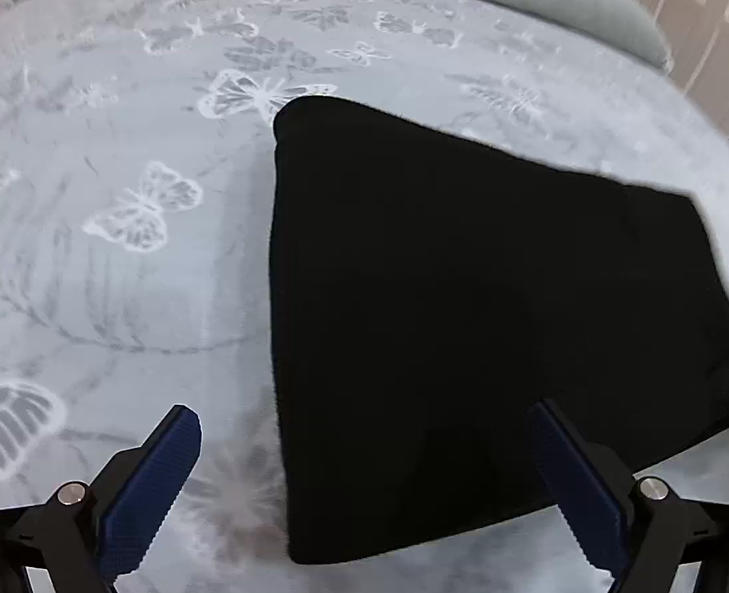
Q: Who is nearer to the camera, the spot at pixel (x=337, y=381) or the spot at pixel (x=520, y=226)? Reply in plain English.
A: Weighing the spot at pixel (x=337, y=381) against the spot at pixel (x=520, y=226) for camera distance, the nearer is the spot at pixel (x=337, y=381).
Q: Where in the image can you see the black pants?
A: (x=463, y=306)
